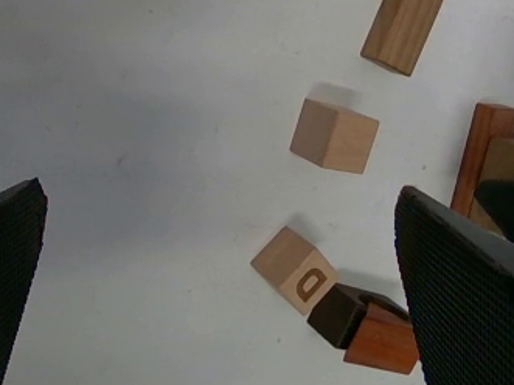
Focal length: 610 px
Is the plain tan cube @ [333, 135] too wide for gripper fingers that max out at 0.026 meters? True or false?
True.

Which way does the small tan cube @ [292, 264] have to go in the picture to reach the plain tan cube @ [333, 135]? Up or down?
up

Fingers open to 0.02 meters. Is the small tan cube @ [292, 264] too wide for them? True or false?
True.

